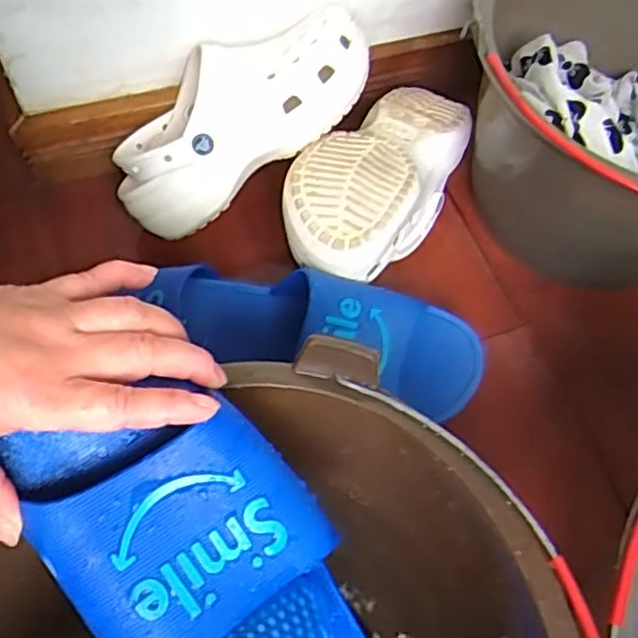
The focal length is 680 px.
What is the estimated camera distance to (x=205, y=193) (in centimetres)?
53.7

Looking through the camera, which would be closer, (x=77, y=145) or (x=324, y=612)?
(x=324, y=612)

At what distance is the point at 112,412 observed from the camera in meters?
0.268

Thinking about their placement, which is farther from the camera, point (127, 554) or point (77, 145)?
point (77, 145)

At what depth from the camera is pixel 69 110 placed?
57.4 centimetres

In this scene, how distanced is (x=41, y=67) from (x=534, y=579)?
509mm

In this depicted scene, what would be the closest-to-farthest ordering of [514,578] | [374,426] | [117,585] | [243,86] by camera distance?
[117,585] < [514,578] < [374,426] < [243,86]

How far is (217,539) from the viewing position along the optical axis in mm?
286

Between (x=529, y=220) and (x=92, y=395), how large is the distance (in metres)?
0.370

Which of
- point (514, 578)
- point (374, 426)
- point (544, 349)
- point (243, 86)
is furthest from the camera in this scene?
point (544, 349)

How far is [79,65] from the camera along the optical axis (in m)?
0.548

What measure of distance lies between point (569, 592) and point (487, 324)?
1.016 feet

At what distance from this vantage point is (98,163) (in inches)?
24.29

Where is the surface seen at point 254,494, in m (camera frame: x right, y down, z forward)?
(-0.028, 0.077, 0.295)

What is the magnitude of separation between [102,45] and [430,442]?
1.366ft

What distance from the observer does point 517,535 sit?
0.306 metres

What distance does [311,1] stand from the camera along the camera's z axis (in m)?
0.565

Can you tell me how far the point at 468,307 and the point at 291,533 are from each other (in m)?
0.340

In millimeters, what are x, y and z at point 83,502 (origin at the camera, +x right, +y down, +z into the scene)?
(-96, 74, 275)

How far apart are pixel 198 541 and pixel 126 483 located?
1.53 inches

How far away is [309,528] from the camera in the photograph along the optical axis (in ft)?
1.000

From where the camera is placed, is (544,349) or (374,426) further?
(544,349)

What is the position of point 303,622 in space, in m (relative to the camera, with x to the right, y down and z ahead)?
(-0.008, 0.148, 0.331)
